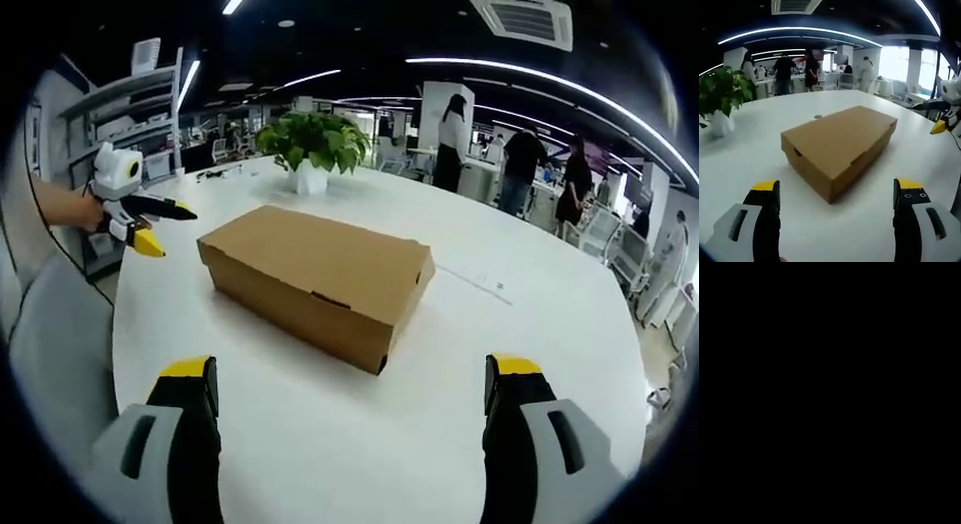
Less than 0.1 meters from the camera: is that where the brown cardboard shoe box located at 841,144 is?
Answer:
no
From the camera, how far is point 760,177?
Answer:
Maybe 0.23 meters.
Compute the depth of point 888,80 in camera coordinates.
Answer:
Point 888,80 sits about 4.33 meters away.
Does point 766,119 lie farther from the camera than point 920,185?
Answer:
yes
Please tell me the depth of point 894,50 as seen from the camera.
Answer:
Around 3.69 meters.
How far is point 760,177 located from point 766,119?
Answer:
Looks like 0.35 meters.
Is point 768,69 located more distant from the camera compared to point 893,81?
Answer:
yes
